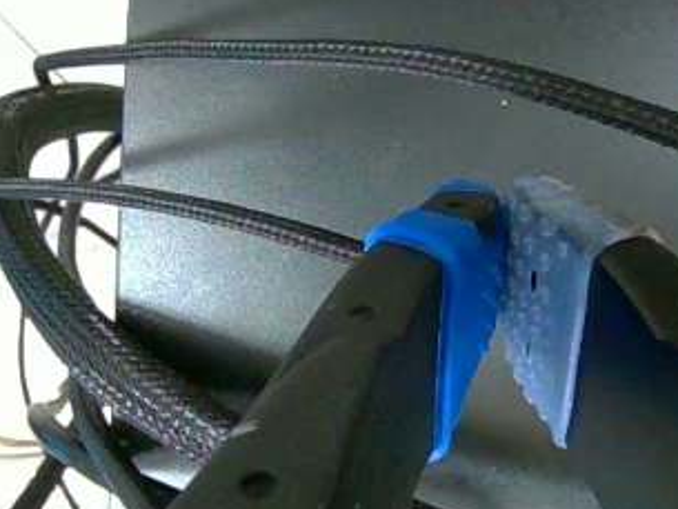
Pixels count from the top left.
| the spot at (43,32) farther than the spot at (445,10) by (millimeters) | 599 |
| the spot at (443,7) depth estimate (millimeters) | 195 |
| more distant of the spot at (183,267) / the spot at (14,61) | spot at (14,61) |
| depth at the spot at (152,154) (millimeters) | 204 |
